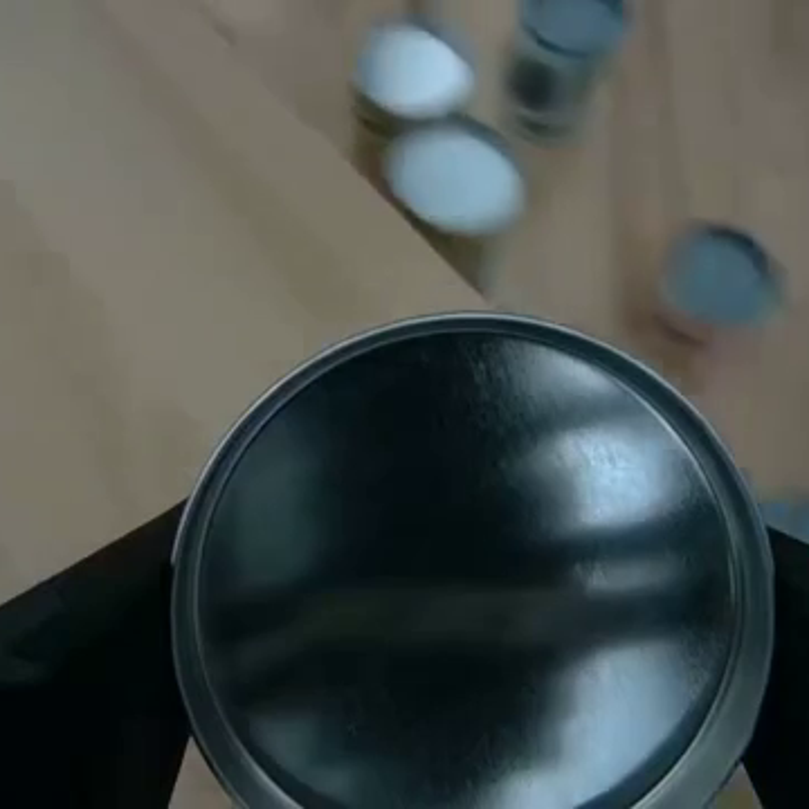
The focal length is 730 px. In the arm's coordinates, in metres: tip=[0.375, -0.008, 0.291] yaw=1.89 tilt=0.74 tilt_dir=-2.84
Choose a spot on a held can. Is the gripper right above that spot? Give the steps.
Held can: at (473, 574)
Going straight down, the gripper lands at: (465, 539)
Gap right in the image ≈ -0.002 m
Gap up in the image ≈ -0.010 m
Image right, in the arm's axes = (cos(yaw), sin(yaw)) = (cos(1.89), sin(1.89)) = (-0.314, 0.949)
Image up, in the arm's axes = (-sin(yaw), cos(yaw)) = (-0.949, -0.314)
Move = gap right × image right + gap up × image up = -0.002 × (-0.314, 0.949) + (-0.010) × (-0.949, -0.314) = (0.010, 0.001) m
Goal = tip + move = (0.375, -0.008) + (0.010, 0.001) = (0.385, -0.007) m
Distance to move = √(0.010² + 0.001²) = 0.010 m
Lined up (within 0.02 m)? 0.010 < 0.02, so yes
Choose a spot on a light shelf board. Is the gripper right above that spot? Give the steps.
Light shelf board: at (102, 270)
Going straight down, the gripper lands at: (465, 539)
Gap right in the image ≈ -0.123 m
Gap up in the image ≈ 0.134 m
Image right, in the arm's axes = (cos(yaw), sin(yaw)) = (cos(1.89), sin(1.89)) = (-0.314, 0.949)
Image up, in the arm's axes = (-sin(yaw), cos(yaw)) = (-0.949, -0.314)
Move = gap right × image right + gap up × image up = -0.123 × (-0.314, 0.949) + 0.134 × (-0.949, -0.314) = (-0.089, -0.159) m
Goal = tip + move = (0.375, -0.008) + (-0.089, -0.159) = (0.286, -0.167) m
Distance to move = √((-0.089)² + (-0.159)²) = 0.182 m
Lined up (within 0.02 m)? 0.182 ≥ 0.02, so no
